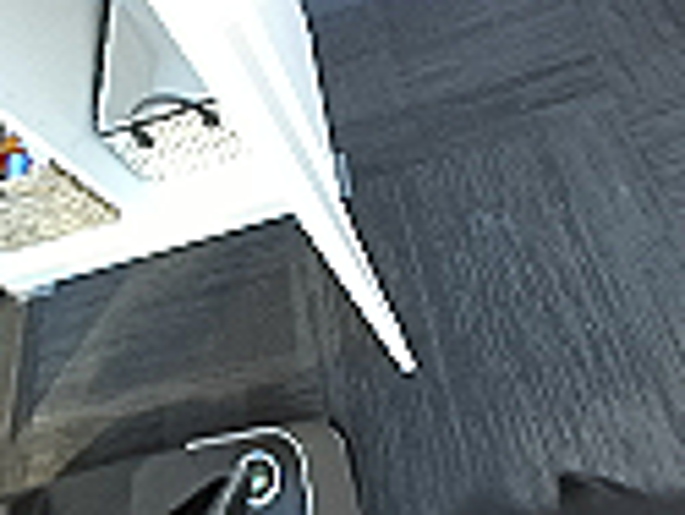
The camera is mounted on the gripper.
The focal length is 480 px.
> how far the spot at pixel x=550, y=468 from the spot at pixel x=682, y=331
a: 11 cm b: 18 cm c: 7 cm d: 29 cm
d
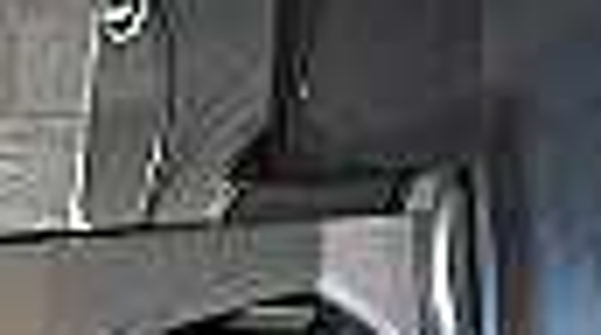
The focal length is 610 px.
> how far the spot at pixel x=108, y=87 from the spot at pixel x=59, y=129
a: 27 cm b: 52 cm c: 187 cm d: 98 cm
b
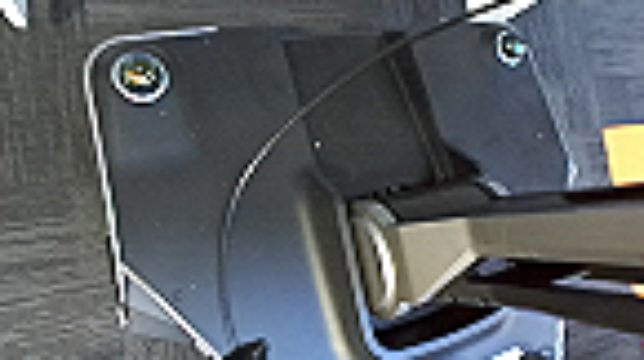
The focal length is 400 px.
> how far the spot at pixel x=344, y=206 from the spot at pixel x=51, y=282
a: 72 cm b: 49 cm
b
